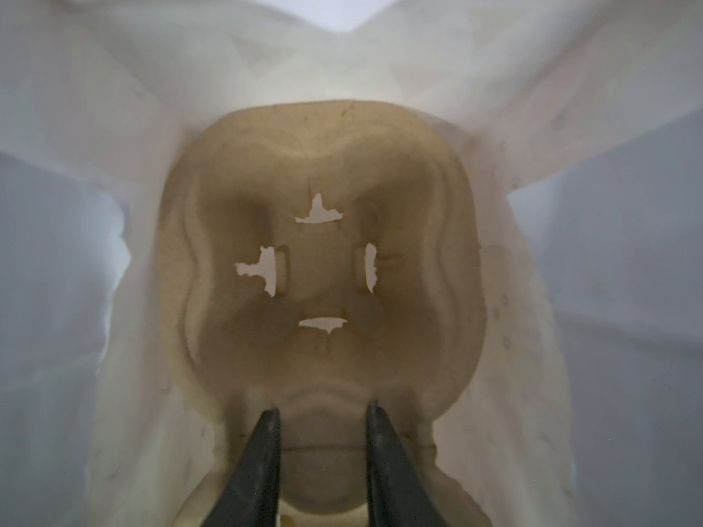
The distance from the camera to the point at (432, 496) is 8.3 centimeters.
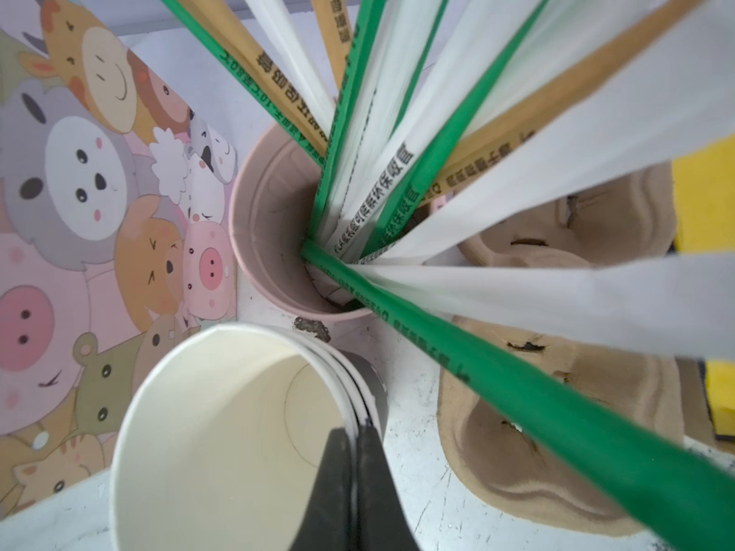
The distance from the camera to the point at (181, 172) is 18.7 centimeters.
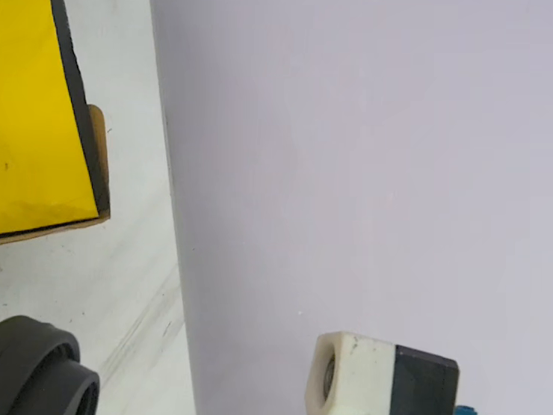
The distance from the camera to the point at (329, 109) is 48.3 centimeters.
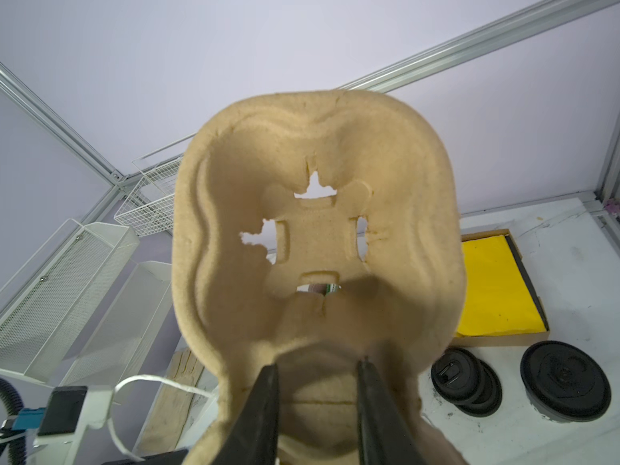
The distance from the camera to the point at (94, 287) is 61.8 centimeters.
